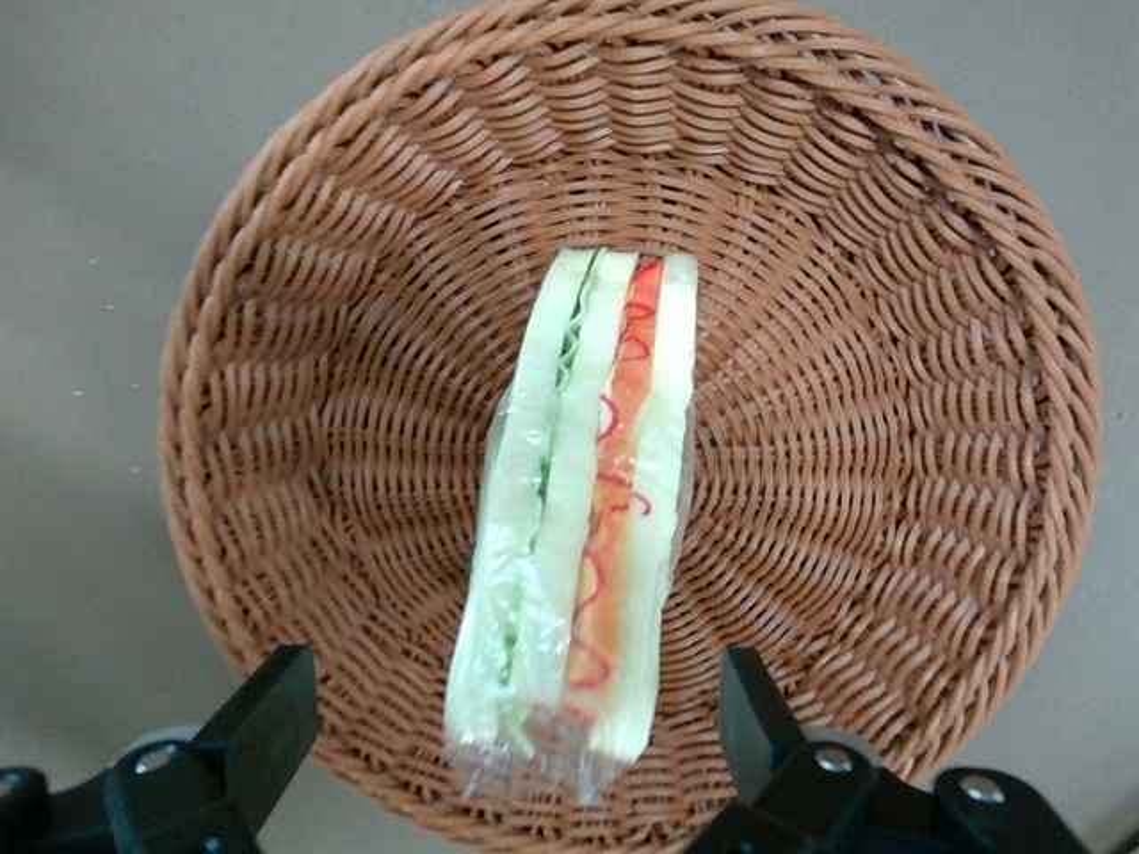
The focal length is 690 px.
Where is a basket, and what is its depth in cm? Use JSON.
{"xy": [899, 386], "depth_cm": 24.9}
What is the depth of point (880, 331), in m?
0.245
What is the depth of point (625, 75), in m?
0.203
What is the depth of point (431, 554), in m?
0.271
